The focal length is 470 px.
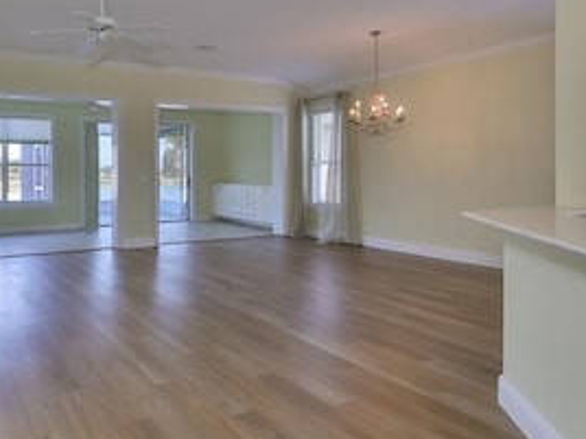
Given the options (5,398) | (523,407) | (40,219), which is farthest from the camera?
(40,219)

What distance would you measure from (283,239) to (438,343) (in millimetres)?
4747

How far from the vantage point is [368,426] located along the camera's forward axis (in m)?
2.32

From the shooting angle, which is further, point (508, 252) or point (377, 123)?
point (377, 123)

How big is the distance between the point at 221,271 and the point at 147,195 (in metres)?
1.98

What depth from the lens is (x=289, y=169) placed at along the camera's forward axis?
27.4ft

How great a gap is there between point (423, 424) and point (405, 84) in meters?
5.53

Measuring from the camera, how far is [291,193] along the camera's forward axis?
330 inches

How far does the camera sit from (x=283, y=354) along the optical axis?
3.05 metres

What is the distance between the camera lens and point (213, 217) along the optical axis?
34.7 feet

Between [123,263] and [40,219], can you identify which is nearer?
[123,263]

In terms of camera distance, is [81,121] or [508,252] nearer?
[508,252]

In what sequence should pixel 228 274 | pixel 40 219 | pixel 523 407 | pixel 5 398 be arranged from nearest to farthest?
pixel 5 398, pixel 523 407, pixel 228 274, pixel 40 219

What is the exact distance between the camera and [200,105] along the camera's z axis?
7031 millimetres

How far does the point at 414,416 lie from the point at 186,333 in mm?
1477

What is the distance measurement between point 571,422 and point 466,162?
483 cm

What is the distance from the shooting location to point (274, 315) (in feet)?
12.6

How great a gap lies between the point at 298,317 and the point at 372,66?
4383 mm

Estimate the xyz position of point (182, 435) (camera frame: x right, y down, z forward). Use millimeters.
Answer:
(-494, 904, 2024)

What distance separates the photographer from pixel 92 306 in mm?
3666

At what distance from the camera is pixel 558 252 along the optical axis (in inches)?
88.0

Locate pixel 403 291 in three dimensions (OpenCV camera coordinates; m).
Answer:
(0.87, 0.63, 4.92)

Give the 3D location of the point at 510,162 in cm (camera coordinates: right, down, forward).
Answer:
(225, -70, 629)
